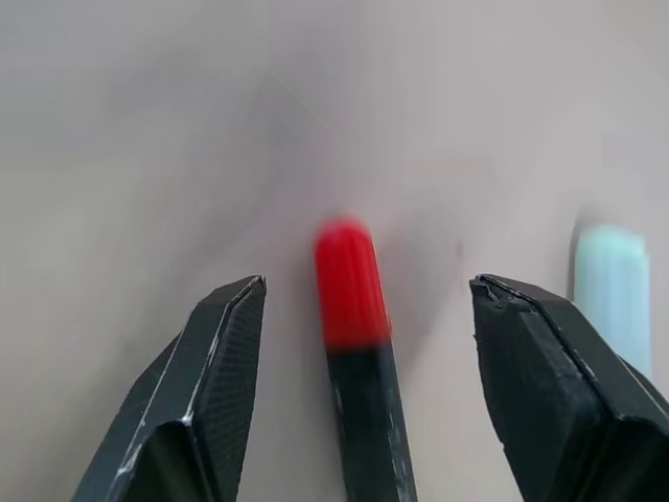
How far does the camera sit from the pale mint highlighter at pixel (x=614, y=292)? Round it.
16 cm
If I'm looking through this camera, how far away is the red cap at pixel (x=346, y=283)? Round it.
11 cm
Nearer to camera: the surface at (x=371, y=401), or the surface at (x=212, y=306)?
The surface at (x=212, y=306)
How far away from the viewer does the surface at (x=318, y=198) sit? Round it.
12 cm
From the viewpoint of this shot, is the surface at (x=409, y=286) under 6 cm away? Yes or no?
No
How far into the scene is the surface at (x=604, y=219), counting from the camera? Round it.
17 cm
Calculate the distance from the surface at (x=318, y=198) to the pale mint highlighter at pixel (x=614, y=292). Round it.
12 cm
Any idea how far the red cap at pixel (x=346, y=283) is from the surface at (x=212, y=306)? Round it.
5 cm
